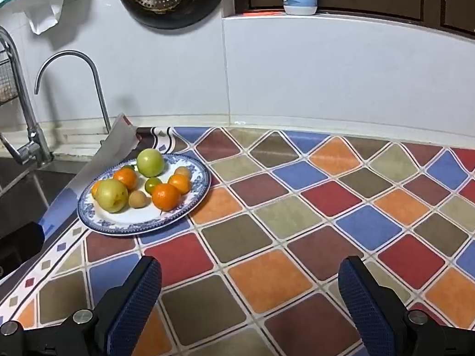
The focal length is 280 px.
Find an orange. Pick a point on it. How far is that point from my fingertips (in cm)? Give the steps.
Where the fingertips would meet: pixel (252, 258), depth ≈ 12.9 cm
Orange: pixel (165, 197), depth ≈ 37.4 cm
Forward = object depth − fingertip depth = 37.4 − 12.9 = 24.5 cm
Right of the fingertips ≈ -11.6 cm
Down from the fingertips ≈ -1.3 cm
Total distance = √(forward² + right² + down²) = √(24.5² + (-11.6)² + (-1.3)²) = 27.1 cm
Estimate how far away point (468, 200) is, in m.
0.368
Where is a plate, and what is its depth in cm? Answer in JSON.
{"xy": [132, 222], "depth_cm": 36.6}
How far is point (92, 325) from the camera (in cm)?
6.8
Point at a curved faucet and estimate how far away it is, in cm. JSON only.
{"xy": [66, 52], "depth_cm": 38.2}
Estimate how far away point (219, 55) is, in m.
0.475
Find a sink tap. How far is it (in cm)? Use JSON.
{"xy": [38, 149], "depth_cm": 56.7}
